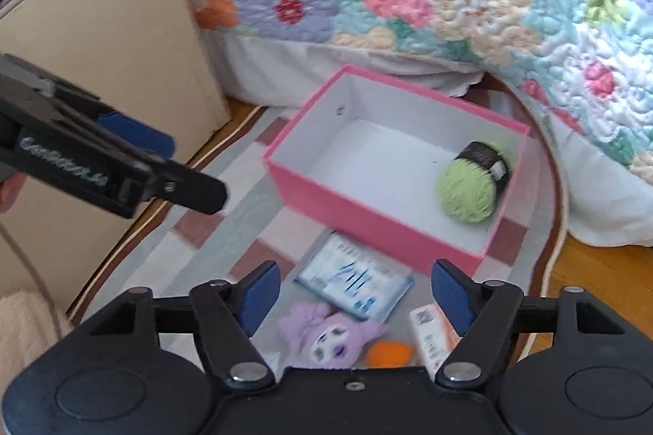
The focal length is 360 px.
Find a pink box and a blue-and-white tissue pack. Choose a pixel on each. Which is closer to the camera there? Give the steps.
Pink box: pixel (359, 206), depth ≈ 38.3 cm
Blue-and-white tissue pack: pixel (354, 277), depth ≈ 42.6 cm
Depths: 38.3 < 42.6
Answer: pink box
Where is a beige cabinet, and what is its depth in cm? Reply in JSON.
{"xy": [107, 44], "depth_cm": 35.4}
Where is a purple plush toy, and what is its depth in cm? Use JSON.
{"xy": [325, 335], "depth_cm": 36.8}
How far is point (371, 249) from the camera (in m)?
0.466
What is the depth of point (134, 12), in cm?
36.7
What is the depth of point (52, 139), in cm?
8.8
